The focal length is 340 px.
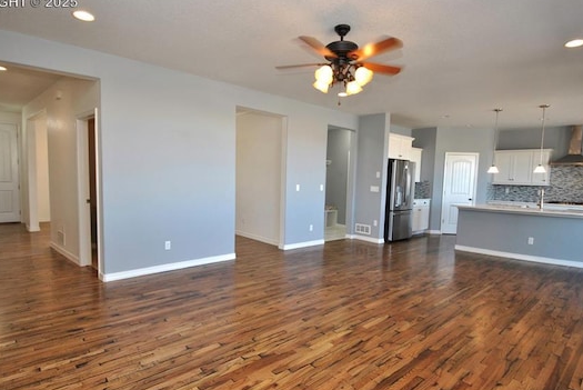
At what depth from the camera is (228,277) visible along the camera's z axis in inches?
177

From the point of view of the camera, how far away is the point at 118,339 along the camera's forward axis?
109 inches

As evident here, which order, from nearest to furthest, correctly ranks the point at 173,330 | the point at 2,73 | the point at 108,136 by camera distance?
the point at 173,330, the point at 108,136, the point at 2,73

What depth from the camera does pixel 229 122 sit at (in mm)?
5257

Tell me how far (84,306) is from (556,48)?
18.0 feet

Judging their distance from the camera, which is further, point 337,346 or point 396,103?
point 396,103

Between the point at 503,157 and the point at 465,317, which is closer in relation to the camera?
the point at 465,317

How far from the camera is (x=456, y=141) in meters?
8.79

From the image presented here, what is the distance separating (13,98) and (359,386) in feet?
25.8

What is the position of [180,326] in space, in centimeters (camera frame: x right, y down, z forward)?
(-101, 120, 304)

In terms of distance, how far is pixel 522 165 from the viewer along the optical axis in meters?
8.20

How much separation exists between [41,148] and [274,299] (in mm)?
8467

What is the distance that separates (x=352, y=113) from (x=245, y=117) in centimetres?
230

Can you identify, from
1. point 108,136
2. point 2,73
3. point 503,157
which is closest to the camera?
point 108,136

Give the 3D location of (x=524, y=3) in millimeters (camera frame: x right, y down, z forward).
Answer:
(1787, -1460, 2599)

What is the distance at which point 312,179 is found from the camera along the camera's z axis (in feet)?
21.9

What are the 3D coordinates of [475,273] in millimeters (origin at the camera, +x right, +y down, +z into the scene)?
(2784, 1194, 4990)

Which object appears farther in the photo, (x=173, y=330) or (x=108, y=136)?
(x=108, y=136)

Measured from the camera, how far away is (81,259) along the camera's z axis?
16.0 ft

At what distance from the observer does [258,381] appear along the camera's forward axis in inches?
88.2

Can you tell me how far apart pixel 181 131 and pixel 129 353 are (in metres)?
3.03

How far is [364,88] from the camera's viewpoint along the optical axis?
521 cm

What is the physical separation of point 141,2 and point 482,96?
499 cm
